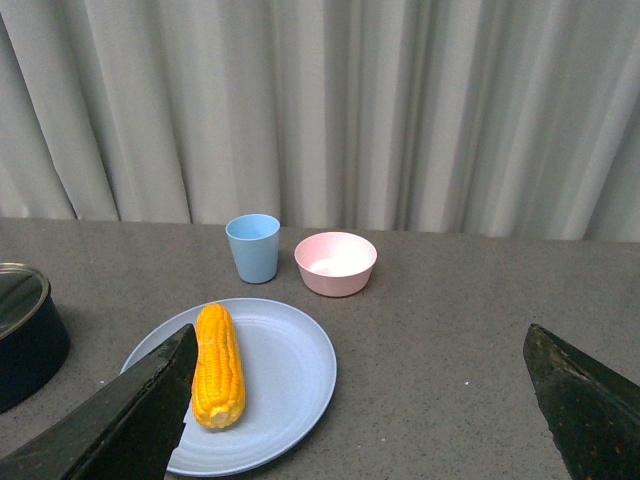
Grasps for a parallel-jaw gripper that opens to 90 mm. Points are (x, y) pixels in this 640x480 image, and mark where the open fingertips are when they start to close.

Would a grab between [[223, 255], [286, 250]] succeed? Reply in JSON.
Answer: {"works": true}

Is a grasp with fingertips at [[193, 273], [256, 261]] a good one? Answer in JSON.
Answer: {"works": false, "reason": "finger_hits_object"}

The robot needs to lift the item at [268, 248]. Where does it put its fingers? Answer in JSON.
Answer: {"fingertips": [[227, 257], [286, 248]]}

